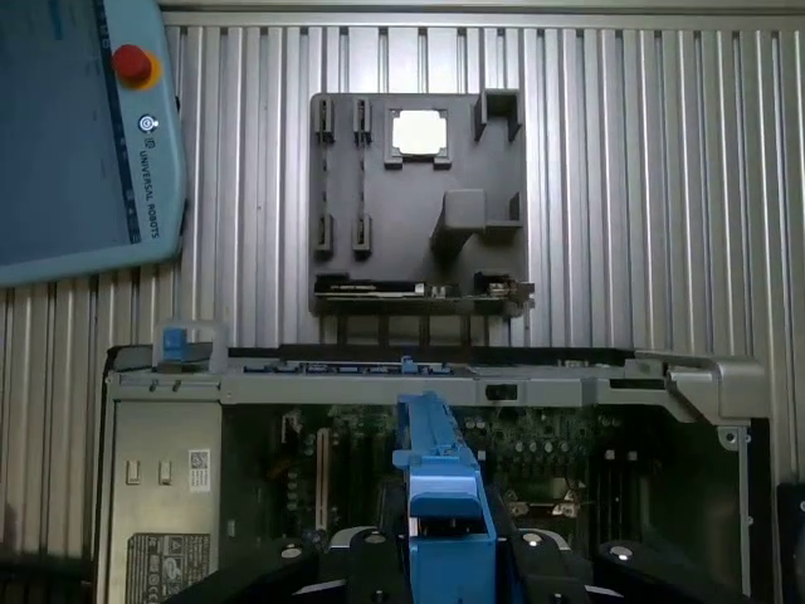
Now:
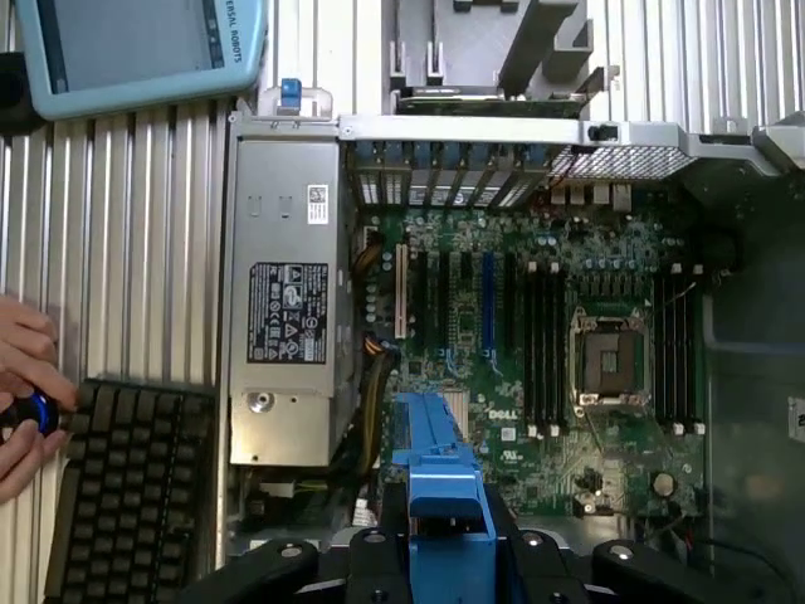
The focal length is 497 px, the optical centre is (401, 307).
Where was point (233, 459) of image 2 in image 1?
out of view
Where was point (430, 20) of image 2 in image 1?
[359, 180]
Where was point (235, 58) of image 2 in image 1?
[152, 233]
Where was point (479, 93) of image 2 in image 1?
[397, 289]
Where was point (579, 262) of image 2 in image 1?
[510, 443]
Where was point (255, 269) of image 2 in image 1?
[134, 541]
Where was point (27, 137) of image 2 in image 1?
out of view
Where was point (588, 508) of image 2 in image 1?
out of view
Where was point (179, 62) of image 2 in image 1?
[94, 236]
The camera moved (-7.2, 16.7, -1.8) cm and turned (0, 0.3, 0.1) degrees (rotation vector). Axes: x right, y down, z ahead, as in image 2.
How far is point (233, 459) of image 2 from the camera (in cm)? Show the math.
Match in image 1: out of view, so can't triangulate
Estimated depth ≈ 31.1 cm
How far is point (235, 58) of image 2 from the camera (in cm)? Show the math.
Match in image 1: (152, 233)
Lens distortion: small
Without the rotation = (152, 233) rotated by (0, -0.3, -0.1) degrees = (149, 233)
Disparity in y = 233 - 58 = 175 px
Pixels from centre = 233 - 307 = -74 px
Depth = (focal length · move down - pixels from centre · move ahead) / disparity = (497 · 16.7 - (-74) · (-1.8)) / 175 = (8299.9 - 133.2) / 175 = 8166.7 / 175 = 46.7 cm
